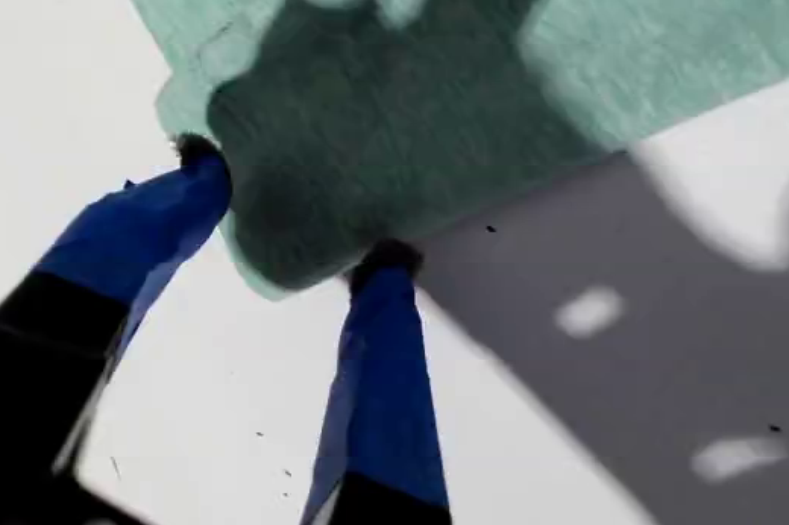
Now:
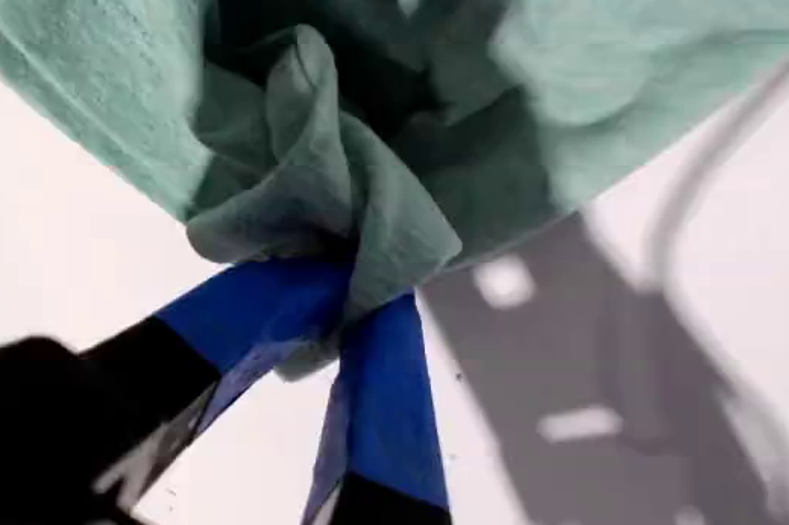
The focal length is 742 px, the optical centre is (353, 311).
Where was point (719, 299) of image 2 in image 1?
out of view
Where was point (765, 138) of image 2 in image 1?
out of view
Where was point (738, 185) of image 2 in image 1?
out of view
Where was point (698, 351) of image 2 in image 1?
out of view
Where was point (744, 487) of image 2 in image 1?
out of view
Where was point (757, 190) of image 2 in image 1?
out of view
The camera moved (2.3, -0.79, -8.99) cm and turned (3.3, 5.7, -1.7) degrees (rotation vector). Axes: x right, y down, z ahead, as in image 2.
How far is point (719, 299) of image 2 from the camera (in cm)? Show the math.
Match in image 1: out of view, so can't triangulate
Estimated depth ~ 15.5 cm
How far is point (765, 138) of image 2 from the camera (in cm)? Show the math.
Match in image 1: out of view, so can't triangulate
Estimated depth ~ 13.7 cm
